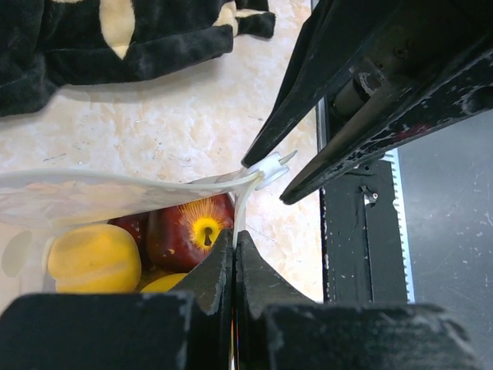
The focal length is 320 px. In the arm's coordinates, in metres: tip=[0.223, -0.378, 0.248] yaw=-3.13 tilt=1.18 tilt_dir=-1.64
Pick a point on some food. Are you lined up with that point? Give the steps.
Food: pixel (183, 232)
Spot straight below the gripper: (200, 274)
Offset right in the picture ≈ -0.024 m
Offset up in the picture ≈ 0.016 m
Picture right, in the arm's axes = (cos(yaw), sin(yaw)) = (cos(-3.13), sin(-3.13)) = (-1.000, -0.012)
Picture up, in the arm's axes = (-sin(yaw), cos(yaw)) = (0.012, -1.000)
Move = offset right * picture right + offset up * picture up = -0.024 * (-1.000, -0.012) + 0.016 * (0.012, -1.000) = (0.024, -0.016) m
Target = tip + move = (0.223, -0.378) + (0.024, -0.016) = (0.247, -0.394) m
Length of the move = sqrt(0.024^2 + (-0.016)^2) = 0.029 m
Lined up (within 0.02 m)? 0.029 >= 0.02, so no
